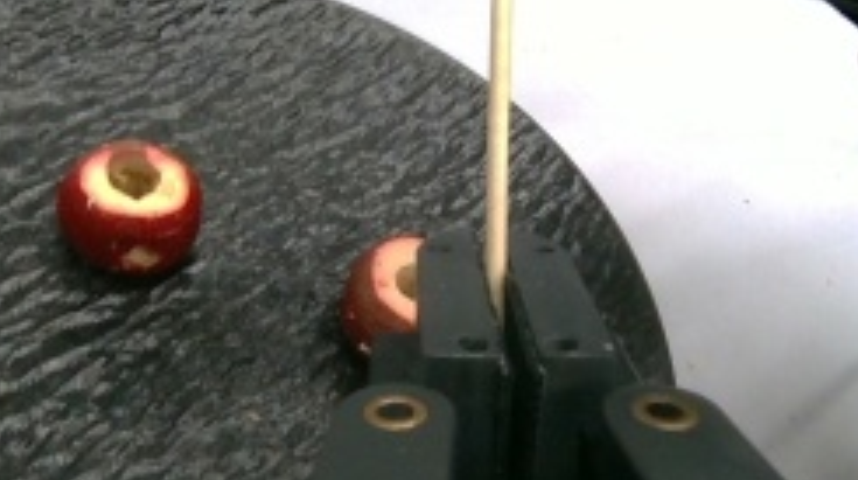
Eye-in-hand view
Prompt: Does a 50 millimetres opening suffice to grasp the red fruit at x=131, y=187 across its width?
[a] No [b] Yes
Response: [b]

